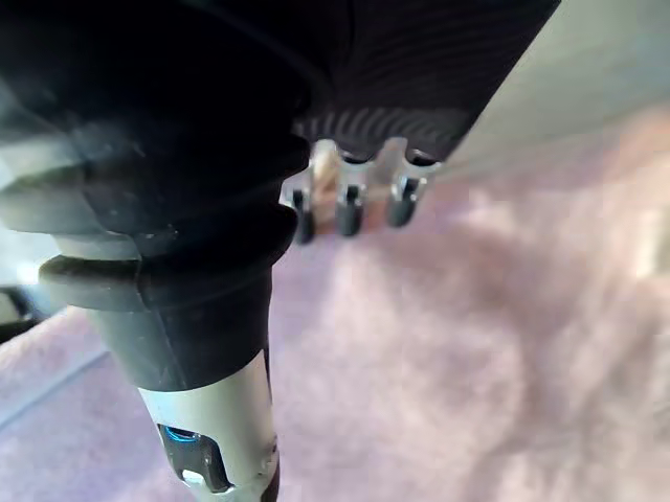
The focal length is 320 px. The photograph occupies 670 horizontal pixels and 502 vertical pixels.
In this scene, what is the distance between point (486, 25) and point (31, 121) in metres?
0.07

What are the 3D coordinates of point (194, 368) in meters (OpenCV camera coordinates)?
(-0.027, 0.022, 0.065)

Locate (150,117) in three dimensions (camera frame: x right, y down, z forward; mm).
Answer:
(-23, -19, 41)

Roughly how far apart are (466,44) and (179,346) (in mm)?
79

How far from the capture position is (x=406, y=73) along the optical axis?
6.5 centimetres

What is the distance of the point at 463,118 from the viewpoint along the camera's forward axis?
0.281 feet

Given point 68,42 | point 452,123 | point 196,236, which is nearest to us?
point 68,42

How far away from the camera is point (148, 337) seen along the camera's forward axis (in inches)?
2.37

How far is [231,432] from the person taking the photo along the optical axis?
7.8cm

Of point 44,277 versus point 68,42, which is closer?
point 68,42

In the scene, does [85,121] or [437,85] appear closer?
[85,121]

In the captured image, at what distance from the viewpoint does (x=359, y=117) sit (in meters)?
0.08

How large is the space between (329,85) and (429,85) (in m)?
0.03

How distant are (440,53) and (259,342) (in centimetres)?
7.0

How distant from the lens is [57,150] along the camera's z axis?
1.63 inches

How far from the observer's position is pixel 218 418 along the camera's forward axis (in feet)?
0.24

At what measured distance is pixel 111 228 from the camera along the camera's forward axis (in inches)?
1.89

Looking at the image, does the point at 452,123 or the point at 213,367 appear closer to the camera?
the point at 213,367

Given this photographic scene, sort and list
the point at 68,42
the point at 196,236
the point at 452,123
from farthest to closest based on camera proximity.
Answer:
the point at 452,123, the point at 196,236, the point at 68,42

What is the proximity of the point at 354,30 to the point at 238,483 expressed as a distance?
0.355 ft

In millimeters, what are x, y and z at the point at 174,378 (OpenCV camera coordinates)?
(-31, 24, 65)

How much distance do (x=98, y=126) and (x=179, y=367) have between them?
46 millimetres

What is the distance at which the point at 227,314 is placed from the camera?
6.3 cm
